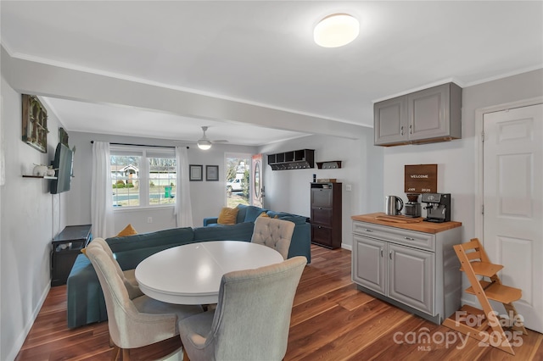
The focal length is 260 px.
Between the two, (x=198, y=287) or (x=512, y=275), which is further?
(x=512, y=275)

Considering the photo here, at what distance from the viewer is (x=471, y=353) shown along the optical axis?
204cm

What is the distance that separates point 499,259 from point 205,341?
2.77 meters

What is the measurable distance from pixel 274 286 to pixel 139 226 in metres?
5.52

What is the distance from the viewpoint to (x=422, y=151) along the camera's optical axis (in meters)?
3.04

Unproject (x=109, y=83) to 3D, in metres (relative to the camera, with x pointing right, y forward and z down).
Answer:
(-1.47, 2.34, -0.88)

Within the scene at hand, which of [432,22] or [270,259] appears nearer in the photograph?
[432,22]

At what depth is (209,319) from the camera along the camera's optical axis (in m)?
1.65

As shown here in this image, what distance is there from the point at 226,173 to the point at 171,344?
508 centimetres

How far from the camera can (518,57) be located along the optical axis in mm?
2100

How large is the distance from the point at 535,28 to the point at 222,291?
2523 millimetres

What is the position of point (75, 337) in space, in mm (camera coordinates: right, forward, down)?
(-1699, 2248, 1367)

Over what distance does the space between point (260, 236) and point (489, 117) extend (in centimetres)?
258

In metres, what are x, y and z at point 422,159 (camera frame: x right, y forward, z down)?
(1.77, 3.05, -0.24)

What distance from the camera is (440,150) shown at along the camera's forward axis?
289cm

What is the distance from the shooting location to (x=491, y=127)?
8.21ft

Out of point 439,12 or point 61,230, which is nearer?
point 439,12

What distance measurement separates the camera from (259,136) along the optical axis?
5.97 m

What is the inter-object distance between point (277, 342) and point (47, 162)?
3499 millimetres

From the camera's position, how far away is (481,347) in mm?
2121

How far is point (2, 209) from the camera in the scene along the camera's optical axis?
5.94 feet

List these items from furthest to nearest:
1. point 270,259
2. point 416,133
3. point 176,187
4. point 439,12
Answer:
point 176,187 → point 416,133 → point 270,259 → point 439,12

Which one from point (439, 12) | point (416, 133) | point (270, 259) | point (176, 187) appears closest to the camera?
point (439, 12)
